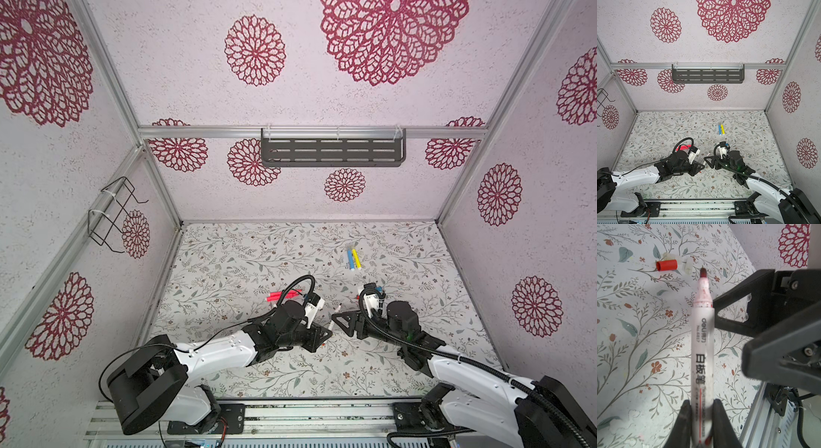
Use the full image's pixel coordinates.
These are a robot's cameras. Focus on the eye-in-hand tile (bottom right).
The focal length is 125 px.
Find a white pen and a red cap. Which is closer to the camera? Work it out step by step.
White pen: at (702, 340), depth ≈ 8.0 cm
Red cap: at (666, 265), depth ≈ 23.4 cm
Comparison: 8.0 < 23.4
Answer: white pen
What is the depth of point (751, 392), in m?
0.28
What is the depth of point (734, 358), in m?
0.28
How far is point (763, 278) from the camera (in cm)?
12.0
